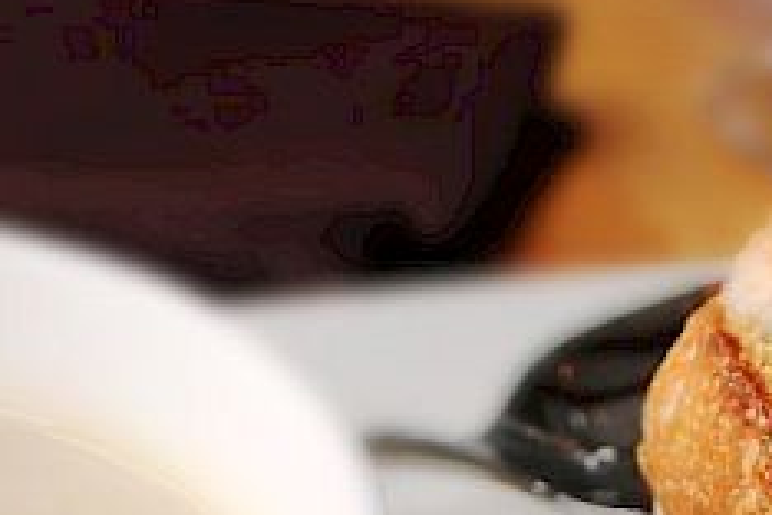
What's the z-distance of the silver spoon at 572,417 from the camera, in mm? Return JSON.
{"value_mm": 505}
